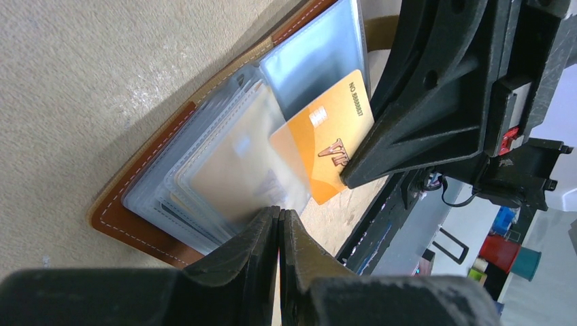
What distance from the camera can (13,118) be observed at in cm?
7.9

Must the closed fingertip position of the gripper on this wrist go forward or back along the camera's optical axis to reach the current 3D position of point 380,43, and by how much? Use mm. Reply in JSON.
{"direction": "forward", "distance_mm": 36}

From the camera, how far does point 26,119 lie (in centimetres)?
8.1

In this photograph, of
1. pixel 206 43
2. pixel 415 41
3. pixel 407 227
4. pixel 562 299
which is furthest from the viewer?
pixel 562 299

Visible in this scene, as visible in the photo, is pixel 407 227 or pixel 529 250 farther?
pixel 529 250

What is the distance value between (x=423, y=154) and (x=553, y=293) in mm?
3244

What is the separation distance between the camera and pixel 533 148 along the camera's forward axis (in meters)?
0.363

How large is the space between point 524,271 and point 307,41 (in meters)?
3.205

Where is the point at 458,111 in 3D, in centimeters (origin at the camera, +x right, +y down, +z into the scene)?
(9.1, -3.0, 15.8)

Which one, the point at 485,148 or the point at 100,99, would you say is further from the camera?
the point at 485,148

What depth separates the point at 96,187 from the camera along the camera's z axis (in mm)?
102

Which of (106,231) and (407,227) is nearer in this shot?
(106,231)

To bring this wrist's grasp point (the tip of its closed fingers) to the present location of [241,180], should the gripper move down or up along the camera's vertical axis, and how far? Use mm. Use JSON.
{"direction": "up", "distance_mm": 18}

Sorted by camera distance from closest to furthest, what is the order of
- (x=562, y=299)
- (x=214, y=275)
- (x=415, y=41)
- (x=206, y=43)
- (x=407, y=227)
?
(x=214, y=275) < (x=206, y=43) < (x=415, y=41) < (x=407, y=227) < (x=562, y=299)

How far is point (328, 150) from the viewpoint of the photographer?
162 millimetres

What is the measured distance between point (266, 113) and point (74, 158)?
0.071m

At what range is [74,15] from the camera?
8.1 centimetres

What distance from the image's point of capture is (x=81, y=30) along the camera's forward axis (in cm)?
8.3

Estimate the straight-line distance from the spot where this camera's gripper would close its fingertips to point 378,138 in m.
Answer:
0.069

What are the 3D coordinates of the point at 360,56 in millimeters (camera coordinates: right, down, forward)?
(37, -59, 158)

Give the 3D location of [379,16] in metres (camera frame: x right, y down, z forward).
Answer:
(0.059, -0.102, 0.198)

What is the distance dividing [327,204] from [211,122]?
0.539ft

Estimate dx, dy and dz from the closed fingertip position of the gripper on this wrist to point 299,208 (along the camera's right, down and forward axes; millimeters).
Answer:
(12, 2, 28)

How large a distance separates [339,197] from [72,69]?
22.0 cm

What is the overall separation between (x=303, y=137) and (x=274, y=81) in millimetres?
32

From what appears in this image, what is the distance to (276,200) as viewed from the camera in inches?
6.06

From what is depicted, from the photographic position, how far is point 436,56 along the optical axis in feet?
0.422
